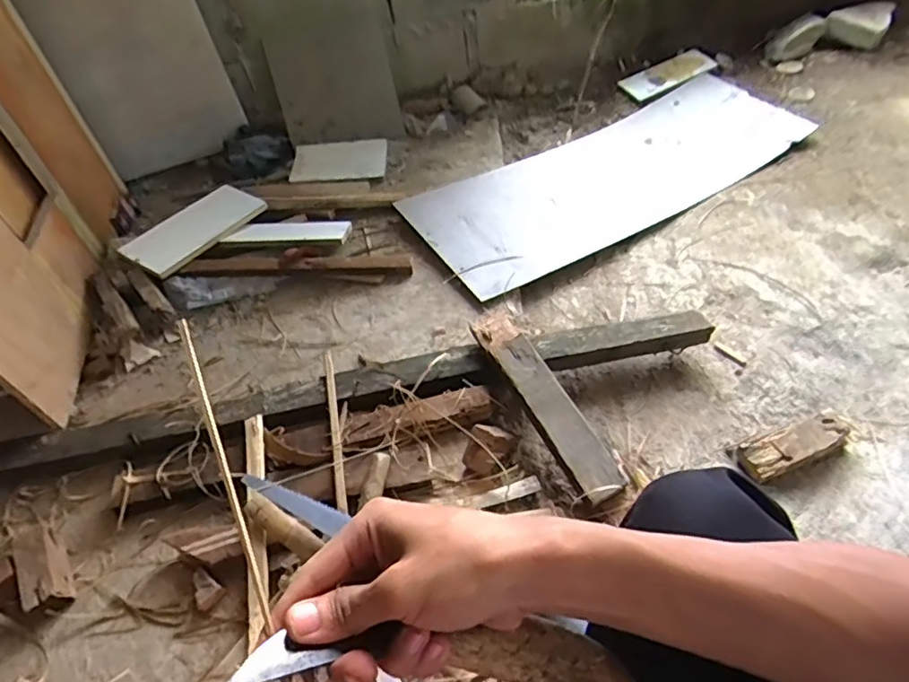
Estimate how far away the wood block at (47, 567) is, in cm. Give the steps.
Opposite edges: (31, 525), (46, 601)
Physical size ≈ 11.3 cm
Size in pixels = √((46 − 31)² + (601 − 525)²) = 77 px
Focal length ≈ 580 px
Depth = focal length × physical size ÷ size in pixels = 580 × 11.3 ÷ 77 = 85.1 cm
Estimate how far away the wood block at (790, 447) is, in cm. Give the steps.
Opposite edges: (740, 467), (846, 422)
Physical size ≈ 18.2 cm
Size in pixels = √((846 − 740)² + (467 − 422)²) = 115 px
Depth = focal length × physical size ÷ size in pixels = 580 × 18.2 ÷ 115 = 91.8 cm
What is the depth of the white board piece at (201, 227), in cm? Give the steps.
Opposite edges: (137, 265), (252, 196)
Physical size ≈ 29.0 cm
Size in pixels = √((252 − 137)² + (265 − 196)²) = 134 px
Depth = focal length × physical size ÷ size in pixels = 580 × 29.0 ÷ 134 = 125.5 cm
